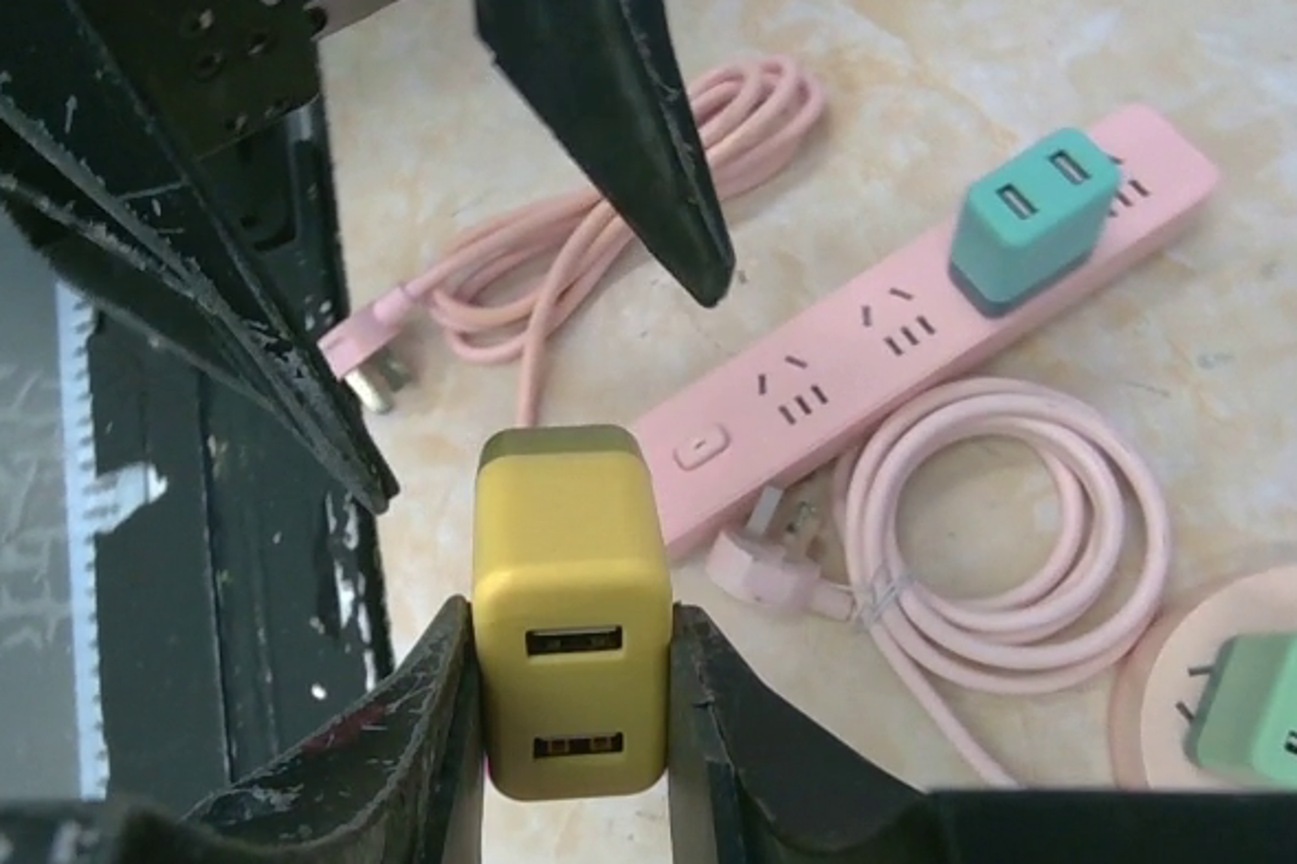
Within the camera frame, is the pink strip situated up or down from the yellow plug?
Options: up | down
up

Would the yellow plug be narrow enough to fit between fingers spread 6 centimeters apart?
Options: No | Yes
Yes

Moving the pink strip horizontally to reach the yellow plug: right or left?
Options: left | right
left

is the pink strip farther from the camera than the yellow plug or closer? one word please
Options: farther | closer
farther

